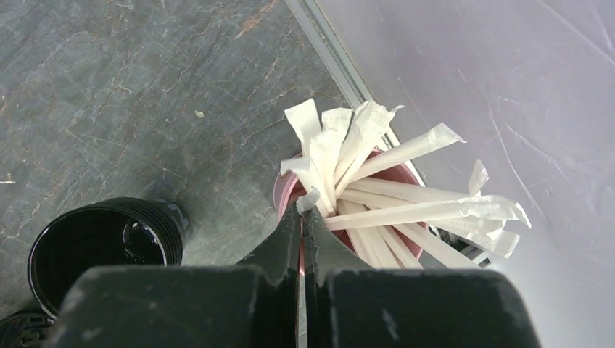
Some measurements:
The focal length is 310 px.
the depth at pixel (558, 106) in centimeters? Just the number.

18.5

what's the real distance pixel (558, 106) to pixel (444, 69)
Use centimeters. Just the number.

9.2

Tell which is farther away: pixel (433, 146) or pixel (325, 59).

pixel (325, 59)

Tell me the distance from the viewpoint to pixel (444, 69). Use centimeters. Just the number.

25.6

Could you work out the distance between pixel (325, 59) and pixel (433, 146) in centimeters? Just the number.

22.7

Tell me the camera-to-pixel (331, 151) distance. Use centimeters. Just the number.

16.1

